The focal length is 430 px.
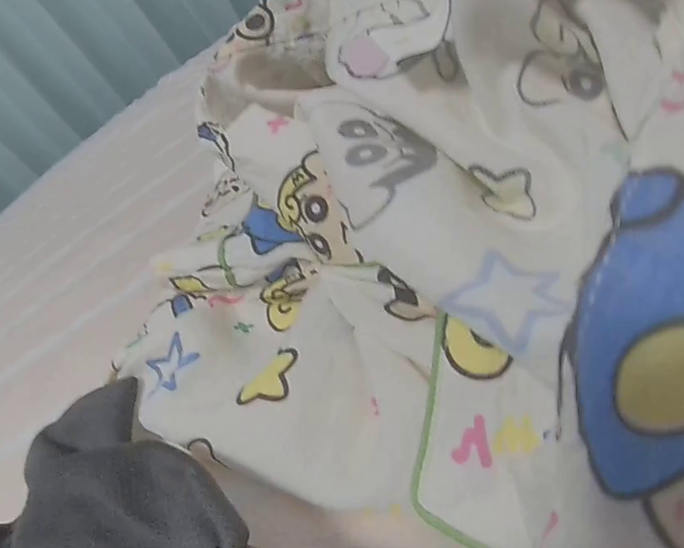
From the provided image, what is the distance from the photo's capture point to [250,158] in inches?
5.82

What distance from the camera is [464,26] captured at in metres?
0.098

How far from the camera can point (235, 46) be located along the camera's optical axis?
17.2 cm

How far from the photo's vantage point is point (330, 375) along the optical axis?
4.71 inches

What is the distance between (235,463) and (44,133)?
138.5 centimetres

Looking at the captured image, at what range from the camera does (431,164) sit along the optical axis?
10.9cm

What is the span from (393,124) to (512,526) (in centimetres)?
10.2

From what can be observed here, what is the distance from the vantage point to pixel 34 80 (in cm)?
99.0

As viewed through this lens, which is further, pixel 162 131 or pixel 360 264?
pixel 162 131

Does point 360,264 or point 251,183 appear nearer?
point 360,264

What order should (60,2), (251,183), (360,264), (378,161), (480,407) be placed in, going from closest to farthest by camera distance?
(480,407)
(378,161)
(360,264)
(251,183)
(60,2)

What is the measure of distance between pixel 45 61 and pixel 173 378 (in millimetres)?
1313

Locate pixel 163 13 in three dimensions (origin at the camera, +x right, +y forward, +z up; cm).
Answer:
(-44.7, 104.4, 74.5)

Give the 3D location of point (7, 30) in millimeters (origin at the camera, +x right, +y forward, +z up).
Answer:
(-870, 886, 735)

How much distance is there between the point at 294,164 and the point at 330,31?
6.5 centimetres

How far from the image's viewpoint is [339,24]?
0.504 feet

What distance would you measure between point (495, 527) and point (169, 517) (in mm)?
83

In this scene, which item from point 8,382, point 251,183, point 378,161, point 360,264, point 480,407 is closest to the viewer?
point 480,407

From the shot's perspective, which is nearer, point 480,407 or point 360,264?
point 480,407

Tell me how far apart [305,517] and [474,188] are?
0.322ft

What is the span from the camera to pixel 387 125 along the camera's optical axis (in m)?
0.120

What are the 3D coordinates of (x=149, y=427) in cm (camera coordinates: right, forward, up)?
(-6.4, 12.9, -5.2)

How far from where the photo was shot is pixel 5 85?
3.149 ft
